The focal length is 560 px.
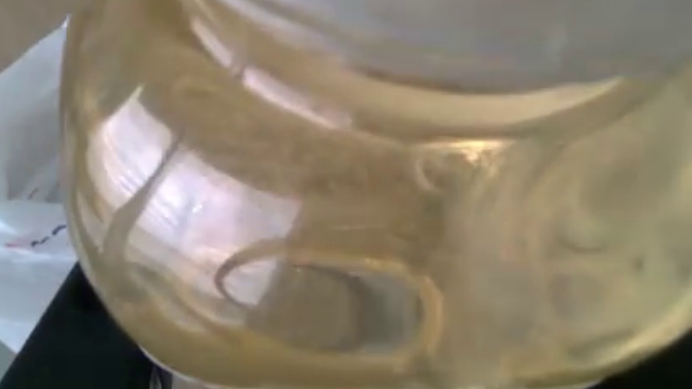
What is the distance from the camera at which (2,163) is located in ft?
1.289

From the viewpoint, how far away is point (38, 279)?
33.6 centimetres

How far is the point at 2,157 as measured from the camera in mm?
394

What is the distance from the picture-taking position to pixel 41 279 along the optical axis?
1.103ft

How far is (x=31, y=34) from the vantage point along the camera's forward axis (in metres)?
0.476

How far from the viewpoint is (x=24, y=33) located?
0.478 metres
